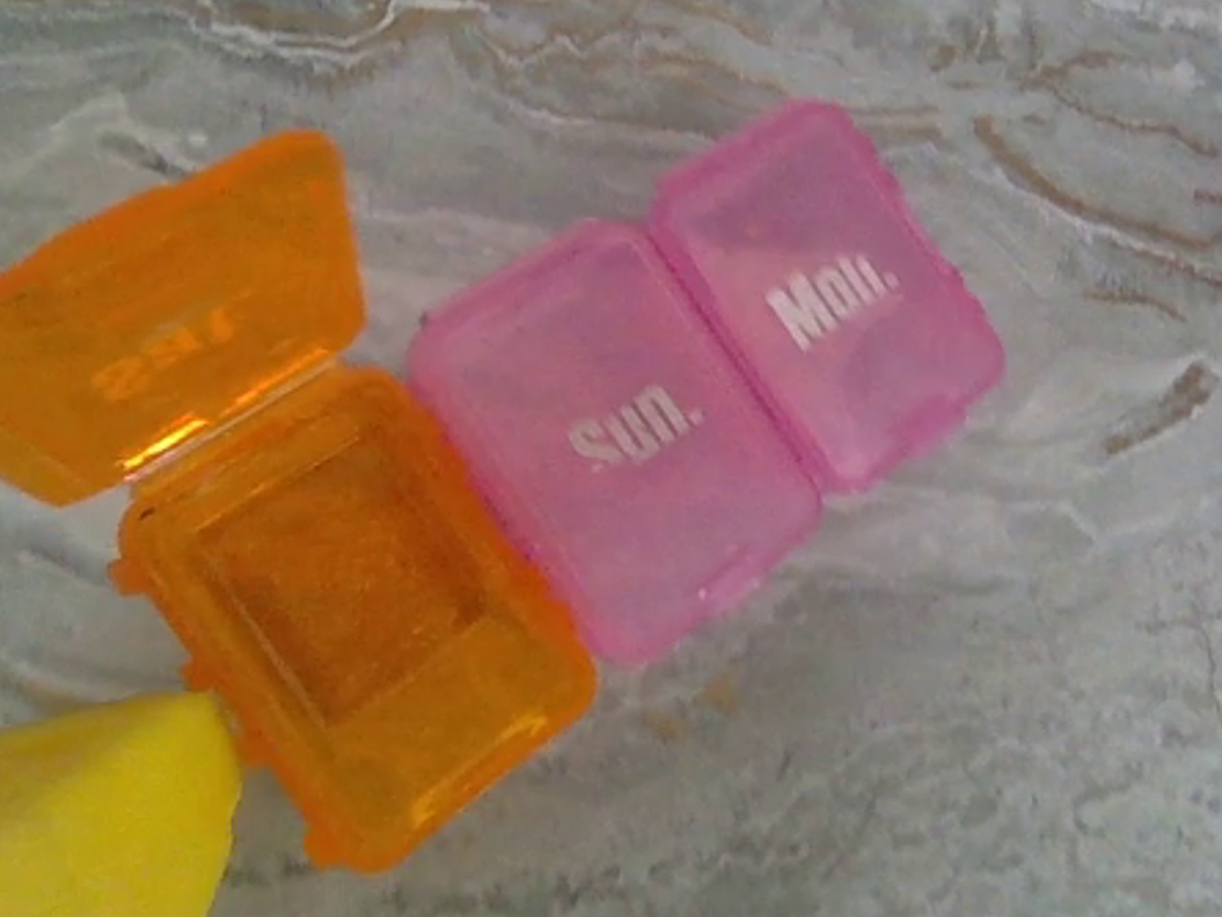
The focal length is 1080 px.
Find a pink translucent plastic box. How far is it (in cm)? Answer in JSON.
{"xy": [653, 397], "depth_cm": 10.9}
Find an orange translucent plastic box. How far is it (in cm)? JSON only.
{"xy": [331, 568], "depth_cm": 10.1}
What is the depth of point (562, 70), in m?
0.137
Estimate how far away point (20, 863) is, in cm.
6.4
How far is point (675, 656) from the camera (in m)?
0.126
